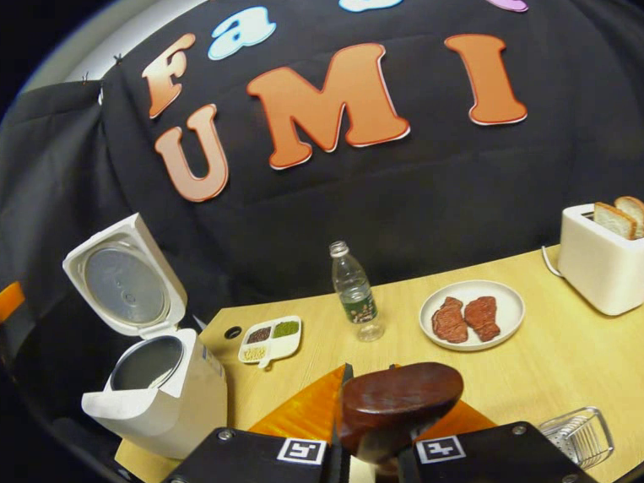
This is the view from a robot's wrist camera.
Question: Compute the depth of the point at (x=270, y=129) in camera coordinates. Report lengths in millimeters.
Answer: 642

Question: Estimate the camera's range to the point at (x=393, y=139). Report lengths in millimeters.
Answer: 572

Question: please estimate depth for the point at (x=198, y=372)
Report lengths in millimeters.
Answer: 372

